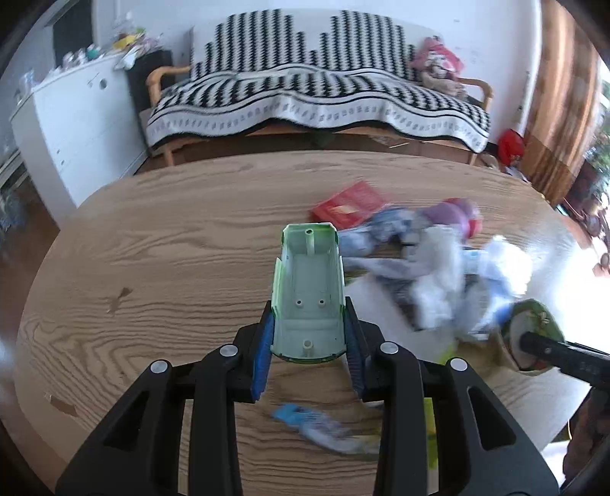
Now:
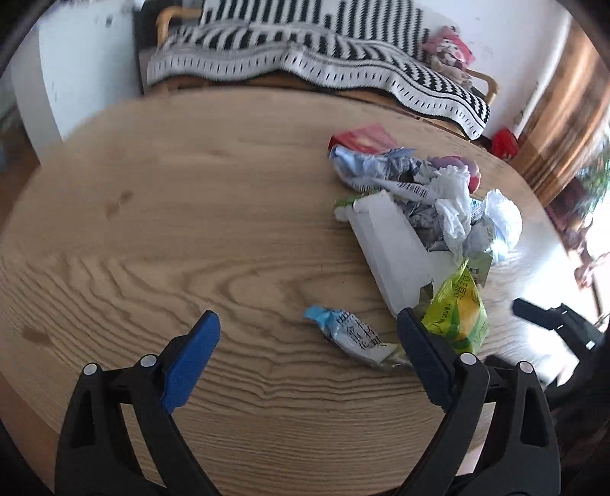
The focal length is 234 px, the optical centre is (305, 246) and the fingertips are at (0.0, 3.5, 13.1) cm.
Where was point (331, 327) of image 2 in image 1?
[300, 426]
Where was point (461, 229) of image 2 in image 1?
[445, 311]
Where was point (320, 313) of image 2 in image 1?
[290, 413]
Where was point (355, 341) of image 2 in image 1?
[326, 433]
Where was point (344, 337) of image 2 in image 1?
[314, 432]
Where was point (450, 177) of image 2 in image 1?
[436, 240]
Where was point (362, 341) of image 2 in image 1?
[333, 433]
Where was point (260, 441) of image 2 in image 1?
out of view
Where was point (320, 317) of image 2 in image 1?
[289, 417]
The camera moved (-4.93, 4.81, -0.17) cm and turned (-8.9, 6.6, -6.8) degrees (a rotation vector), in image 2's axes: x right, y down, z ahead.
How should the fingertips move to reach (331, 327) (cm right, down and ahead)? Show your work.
In image 1: (300, 426)
Lens distortion: too large to triangulate
Depth ≈ 14.4 cm
Right of the camera ≈ 1.7 cm
Down from the camera ≈ 5.3 cm
Offset = (right, down, depth) − fingertips = (1.7, 5.3, 14.4) − (0.0, 3.5, 13.1) = (1.7, 1.8, 1.3) cm
Would the fingertips close on that exact spot? no
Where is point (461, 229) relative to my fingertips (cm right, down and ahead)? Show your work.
In image 1: (445, 311)
Lens distortion: too large to triangulate
Depth ≈ 16.2 cm
Right of the camera ≈ 12.9 cm
Down from the camera ≈ -1.3 cm
Offset = (right, down, depth) − fingertips = (12.9, -1.3, 16.2) − (0.0, 3.5, 13.1) = (12.9, -4.8, 3.1) cm
Would the fingertips close on that exact spot? no
